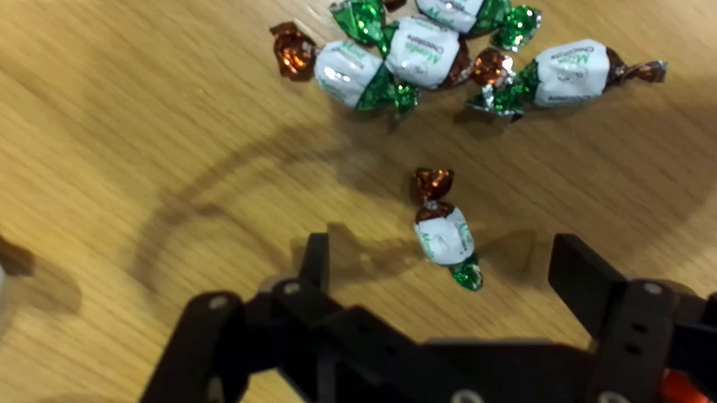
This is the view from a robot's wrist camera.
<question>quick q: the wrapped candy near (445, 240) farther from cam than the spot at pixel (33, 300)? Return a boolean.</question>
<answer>False</answer>
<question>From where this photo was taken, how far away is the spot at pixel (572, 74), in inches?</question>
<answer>Looks like 5.3 in.</answer>
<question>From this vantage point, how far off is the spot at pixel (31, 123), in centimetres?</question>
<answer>I'd estimate 17.4 cm.</answer>
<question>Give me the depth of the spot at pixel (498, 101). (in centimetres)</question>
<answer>14.3 cm.</answer>
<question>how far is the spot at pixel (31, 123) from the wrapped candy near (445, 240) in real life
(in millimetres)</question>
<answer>Looks like 180 mm.</answer>
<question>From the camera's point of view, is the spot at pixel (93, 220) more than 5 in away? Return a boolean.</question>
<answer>True</answer>
